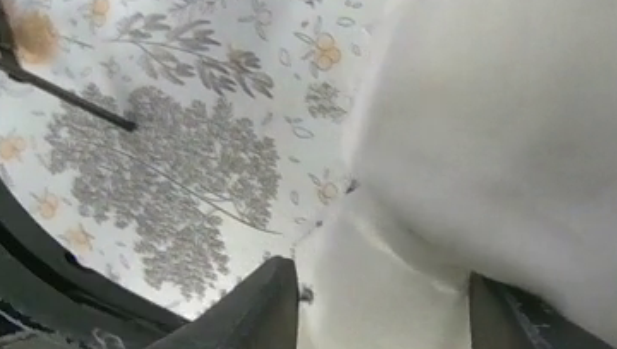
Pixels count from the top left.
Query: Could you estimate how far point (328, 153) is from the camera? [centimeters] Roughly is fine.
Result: Approximately 36 centimeters.
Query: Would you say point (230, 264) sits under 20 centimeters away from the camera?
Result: no
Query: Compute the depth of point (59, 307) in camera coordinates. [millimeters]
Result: Point (59, 307) sits about 177 millimeters away.
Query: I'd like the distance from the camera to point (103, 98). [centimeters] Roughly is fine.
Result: About 43 centimeters from the camera.
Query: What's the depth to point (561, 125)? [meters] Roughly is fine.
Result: Roughly 0.12 meters.
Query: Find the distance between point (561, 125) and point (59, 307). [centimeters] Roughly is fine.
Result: Just about 12 centimeters.
